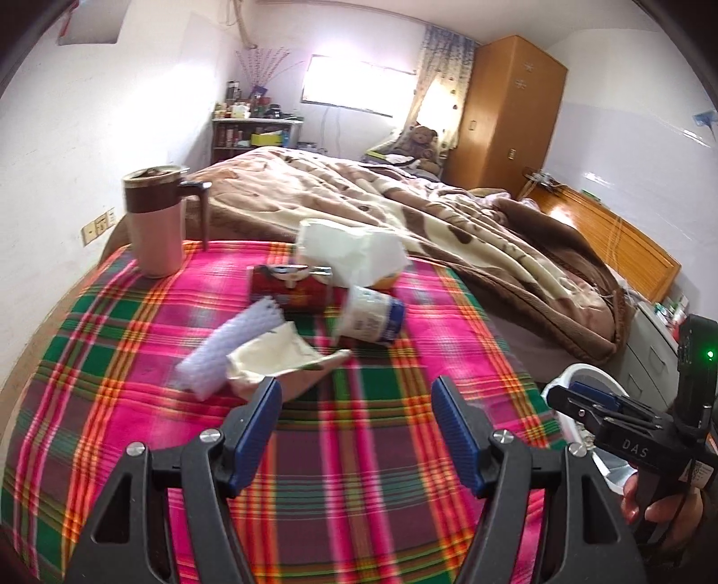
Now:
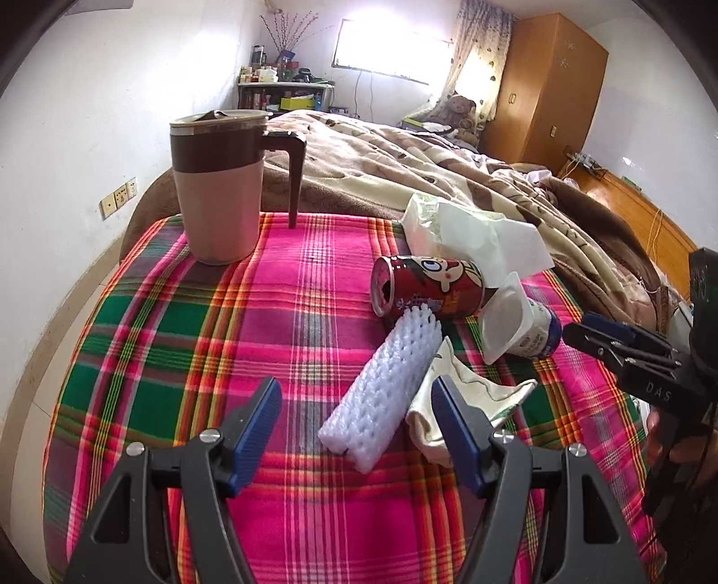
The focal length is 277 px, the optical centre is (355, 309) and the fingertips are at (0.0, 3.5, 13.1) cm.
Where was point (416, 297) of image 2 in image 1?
[266, 292]
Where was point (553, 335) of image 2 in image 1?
[395, 321]
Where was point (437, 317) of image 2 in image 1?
[282, 307]
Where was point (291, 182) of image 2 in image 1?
[199, 219]
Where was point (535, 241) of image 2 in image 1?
[395, 246]
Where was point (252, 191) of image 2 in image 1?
[174, 226]
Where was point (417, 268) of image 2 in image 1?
[267, 272]
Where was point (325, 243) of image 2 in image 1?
[230, 262]
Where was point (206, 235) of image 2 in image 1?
[146, 257]
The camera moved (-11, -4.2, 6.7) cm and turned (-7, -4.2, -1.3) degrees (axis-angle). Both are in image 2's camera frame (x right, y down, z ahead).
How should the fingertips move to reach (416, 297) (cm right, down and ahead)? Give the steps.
Same point in image 1: (266, 292)
Lens distortion: small
With the camera's turn undone = (266, 292) rotated by (7, 4.2, 1.3) degrees = (288, 257)
Disparity in x = 288 - 416 = -128 px
Pixels from centre = 288 - 355 = -67 px
Depth = (focal length * move right - pixels from centre * move ahead) / disparity = (277 * (-11) - (-67) * 6.7) / (-128) = (-3047 - (-448.9)) / (-128) = -2598.1 / (-128) = 20.3 cm
Right of the camera = (x - centre x) * depth / focal length = (416 - 355) * 20.3 / 277 = 4.5 cm
Down from the camera = (y - centre y) * depth / focal length = (297 - 309) * 20.3 / 277 = -0.9 cm
Offset = (right, down, depth) - fingertips = (4.5, -0.9, 20.3) - (0.0, 3.5, 13.1) = (4.5, -4.4, 7.2) cm
Between the fingers? no
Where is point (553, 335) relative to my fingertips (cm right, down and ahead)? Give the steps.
Same point in image 1: (395, 321)
Lens distortion: too large to triangulate
Estimated depth ~ 18.5 cm
Right of the camera ~ 16.3 cm
Down from the camera ~ 2.1 cm
Offset = (right, down, depth) - fingertips = (16.3, 2.1, 18.5) - (0.0, 3.5, 13.1) = (16.3, -1.4, 5.4) cm
Between the fingers? no
